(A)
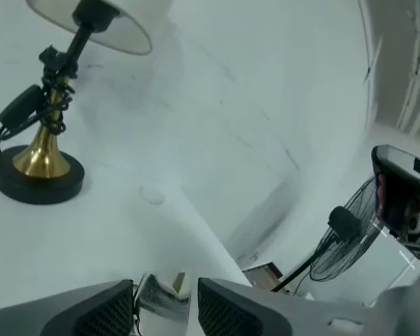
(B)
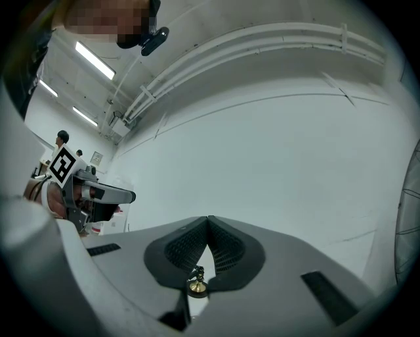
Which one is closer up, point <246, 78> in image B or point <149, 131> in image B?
Point <246, 78> in image B is closest.
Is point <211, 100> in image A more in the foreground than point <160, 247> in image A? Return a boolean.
False
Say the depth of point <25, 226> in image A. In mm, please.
It's roughly 91 millimeters from the lens.
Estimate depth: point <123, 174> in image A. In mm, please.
Approximately 305 millimeters.
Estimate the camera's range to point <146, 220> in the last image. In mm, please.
It's 858 millimeters away.
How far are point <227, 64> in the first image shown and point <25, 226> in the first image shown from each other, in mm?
~476 millimeters
